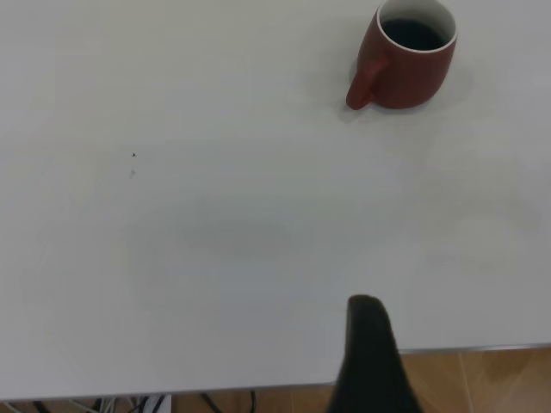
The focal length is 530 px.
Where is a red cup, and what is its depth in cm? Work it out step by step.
Pixel: (405, 56)
Edge pixels: (360, 45), (447, 69)
Size in the image = sqrt((447 - 360)^2 + (69 - 45)^2) = 90 px
Actual size ≈ 8.8 cm
Depth = focal length * actual size / size in the image = 530 * 8.8 / 90 = 51.8 cm
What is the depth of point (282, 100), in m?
0.576
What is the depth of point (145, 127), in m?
0.556
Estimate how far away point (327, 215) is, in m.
0.516
